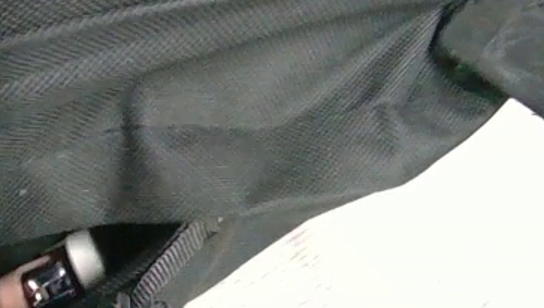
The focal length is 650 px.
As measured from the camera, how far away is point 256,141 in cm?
14.8

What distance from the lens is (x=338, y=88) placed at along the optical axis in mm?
153

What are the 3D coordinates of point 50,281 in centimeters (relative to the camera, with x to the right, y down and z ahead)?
(-5.2, 3.0, 14.3)

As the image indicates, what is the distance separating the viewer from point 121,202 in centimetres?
13.8

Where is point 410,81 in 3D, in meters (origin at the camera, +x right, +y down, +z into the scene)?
(0.031, -0.016, 0.165)

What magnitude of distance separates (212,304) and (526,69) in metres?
0.157

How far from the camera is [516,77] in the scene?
16.9 centimetres

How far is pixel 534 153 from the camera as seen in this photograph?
379 millimetres

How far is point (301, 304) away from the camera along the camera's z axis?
29.2 cm

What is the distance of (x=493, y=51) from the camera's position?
167 mm

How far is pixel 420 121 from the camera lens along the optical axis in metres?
0.169

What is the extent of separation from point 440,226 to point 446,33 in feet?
0.620

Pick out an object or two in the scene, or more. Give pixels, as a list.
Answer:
- dark band (47,283)

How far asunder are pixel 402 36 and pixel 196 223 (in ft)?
0.207
